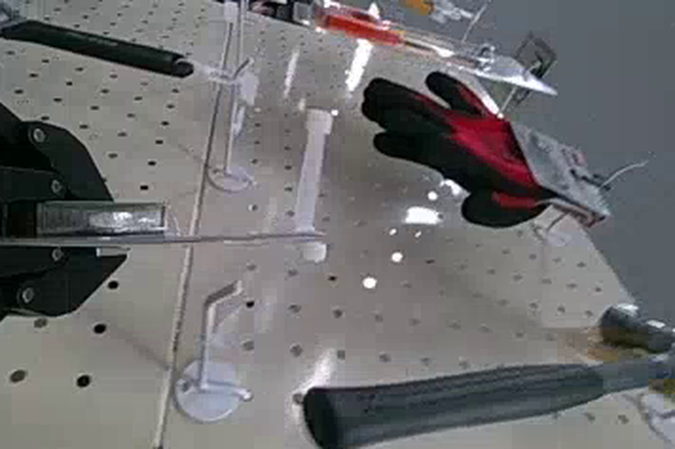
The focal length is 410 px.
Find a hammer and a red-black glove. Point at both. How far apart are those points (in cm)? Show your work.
Hammer: at (497, 389), depth ~ 15.2 cm
Red-black glove: at (459, 143), depth ~ 28.5 cm
Offset in the image plane ~ 12.7 cm
Depth offset = 28.5 - 15.2 = 13.3 cm
Total distance = sqrt(offset in the image plane**2 + depth offset**2) = sqrt(12.7**2 + 13.3**2) = 18.4 cm
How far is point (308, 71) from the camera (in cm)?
51.7
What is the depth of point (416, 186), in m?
0.405
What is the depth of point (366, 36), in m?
0.396
